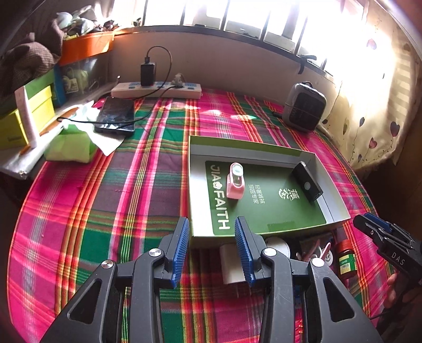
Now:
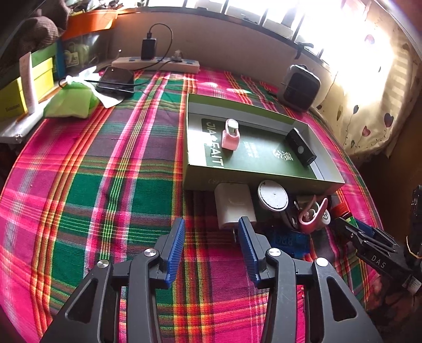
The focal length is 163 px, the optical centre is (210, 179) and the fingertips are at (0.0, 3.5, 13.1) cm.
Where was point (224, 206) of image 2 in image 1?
[227, 268]
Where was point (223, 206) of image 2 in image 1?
[227, 268]
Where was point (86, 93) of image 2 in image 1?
[85, 138]
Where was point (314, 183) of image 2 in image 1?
[319, 228]
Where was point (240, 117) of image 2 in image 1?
[245, 155]
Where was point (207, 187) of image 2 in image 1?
[212, 245]
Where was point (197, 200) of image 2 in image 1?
[203, 258]
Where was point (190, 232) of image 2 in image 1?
[197, 288]
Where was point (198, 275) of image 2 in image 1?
[205, 323]
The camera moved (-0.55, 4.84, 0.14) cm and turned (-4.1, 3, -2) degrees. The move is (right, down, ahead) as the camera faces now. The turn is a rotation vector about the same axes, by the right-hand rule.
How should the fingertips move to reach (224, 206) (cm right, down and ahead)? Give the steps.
Match in image 1: (227, 268)
Lens distortion: too large to triangulate
Depth by eye: about 13.8 cm
Right of the camera = (x - centre x) * depth / focal length = (224 - 210) * 13.8 / 163 = 1.2 cm
Down from the camera = (y - centre y) * depth / focal length = (206 - 179) * 13.8 / 163 = 2.3 cm
From the fingertips = (right, down, depth) - fingertips = (1.2, 2.3, 13.8) - (0.0, 3.5, 13.1) = (1.2, -1.2, 0.7) cm
If I closed now, would that point be between the fingertips? maybe
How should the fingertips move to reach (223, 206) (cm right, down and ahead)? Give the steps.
Match in image 1: (227, 268)
Lens distortion: too large to triangulate
Depth by eye: about 13.8 cm
Right of the camera = (x - centre x) * depth / focal length = (223 - 210) * 13.8 / 163 = 1.1 cm
Down from the camera = (y - centre y) * depth / focal length = (206 - 179) * 13.8 / 163 = 2.3 cm
From the fingertips = (right, down, depth) - fingertips = (1.1, 2.3, 13.8) - (0.0, 3.5, 13.1) = (1.1, -1.2, 0.7) cm
If I closed now, would that point be between the fingertips? maybe
